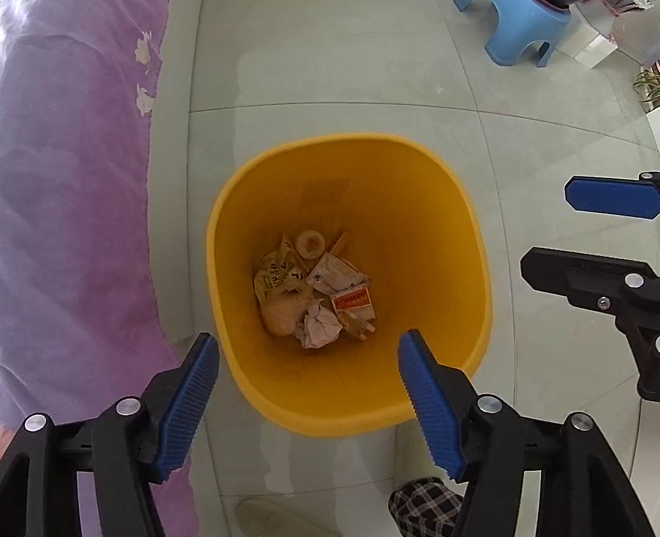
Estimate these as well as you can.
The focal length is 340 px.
> What's the z-distance of pixel (323,35) from the camera? In mm, please.
667 mm.
> pixel (54,79) vs pixel (564,227), which is further away
It would be pixel (564,227).
> Distance from camera: which is greater, pixel (85,137) or pixel (464,226)?
Farther: pixel (464,226)
> I need the actual distance from pixel (323,35) to pixel (54,79), not the on-screen one. In mm, please.
~702 mm
